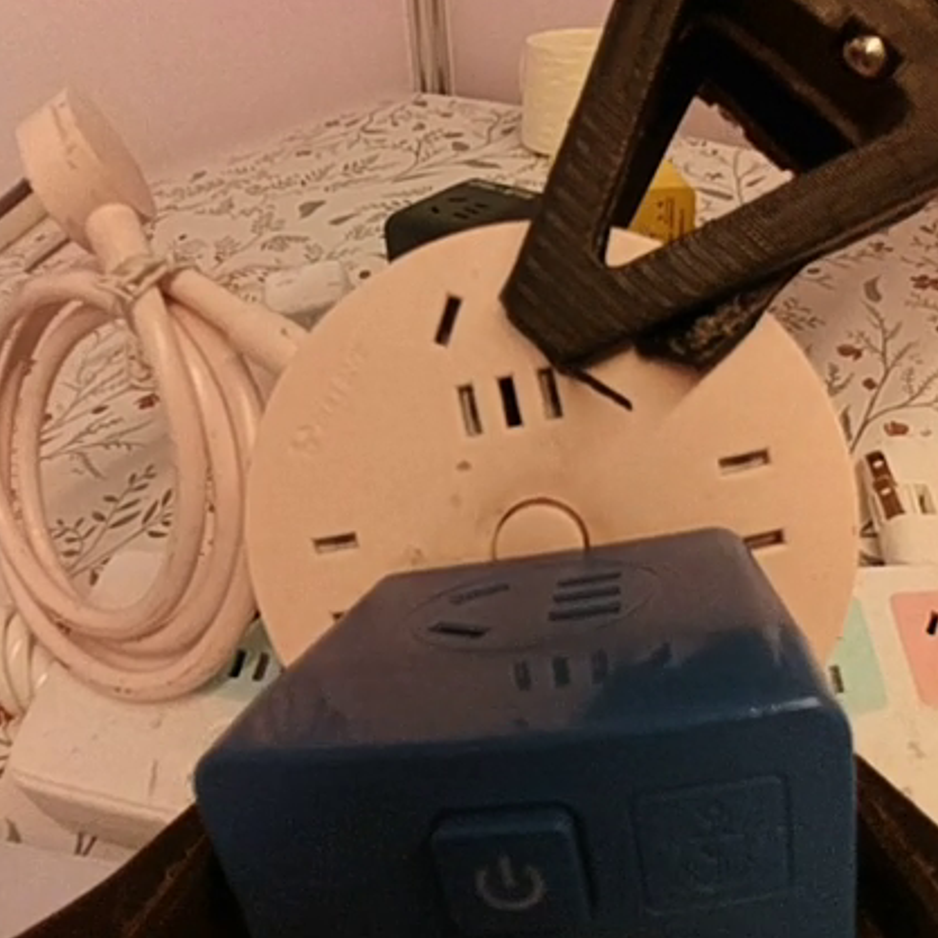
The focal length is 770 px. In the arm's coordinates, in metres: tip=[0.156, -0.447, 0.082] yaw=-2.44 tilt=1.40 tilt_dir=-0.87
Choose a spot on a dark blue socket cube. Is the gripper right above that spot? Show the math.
Dark blue socket cube: pixel (572, 756)
Spot straight below the gripper: (550, 798)
Offset right in the picture ≈ 0.002 m
Offset up in the picture ≈ -0.018 m (as if seen from straight overhead; perspective puts the point's pixel above the landing spot)
Picture right, in the arm's axes = (cos(yaw), sin(yaw)) = (cos(-2.44), sin(-2.44)) = (-0.764, -0.645)
Picture up, in the arm's axes = (-sin(yaw), cos(yaw)) = (0.645, -0.764)
Move = offset right × picture right + offset up × picture up = 0.002 × (-0.764, -0.645) + (-0.018) × (0.645, -0.764) = (-0.013, 0.012) m
New position = tip + move = (0.156, -0.447) + (-0.013, 0.012) = (0.143, -0.435) m
Distance to move = √((-0.013)² + 0.012²) = 0.018 m
Lined up (within 0.02 m)? 0.018 < 0.02, so yes
